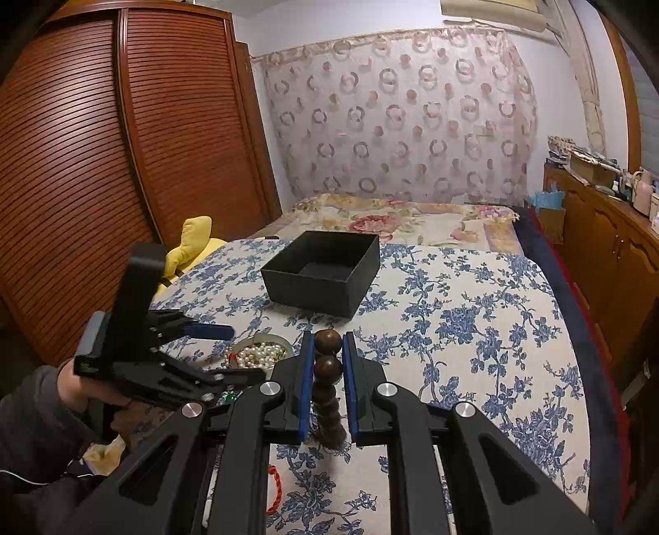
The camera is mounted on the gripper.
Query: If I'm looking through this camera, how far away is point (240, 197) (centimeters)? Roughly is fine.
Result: About 127 cm.
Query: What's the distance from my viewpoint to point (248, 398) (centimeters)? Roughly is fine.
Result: 7 cm or so.
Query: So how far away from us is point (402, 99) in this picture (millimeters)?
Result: Depth: 1594 mm.
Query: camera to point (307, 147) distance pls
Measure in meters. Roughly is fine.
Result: I'd say 2.11 m.
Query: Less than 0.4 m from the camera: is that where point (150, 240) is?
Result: no
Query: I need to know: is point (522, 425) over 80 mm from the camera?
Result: yes
